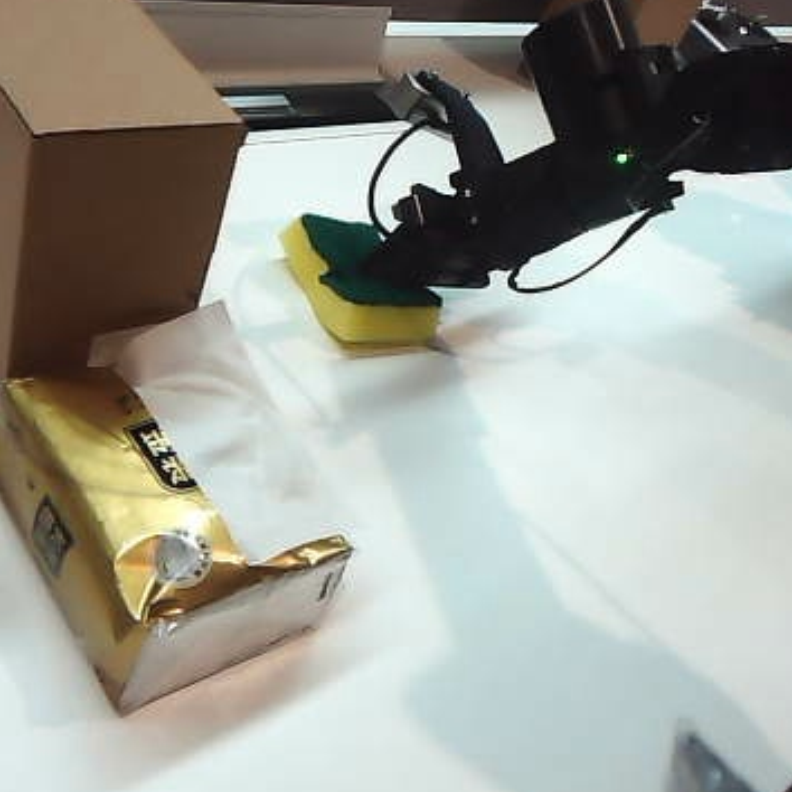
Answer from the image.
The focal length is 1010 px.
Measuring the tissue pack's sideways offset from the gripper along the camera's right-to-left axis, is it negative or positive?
positive
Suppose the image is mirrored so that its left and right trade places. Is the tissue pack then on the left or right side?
right
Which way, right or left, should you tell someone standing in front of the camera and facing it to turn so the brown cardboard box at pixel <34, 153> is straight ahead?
right
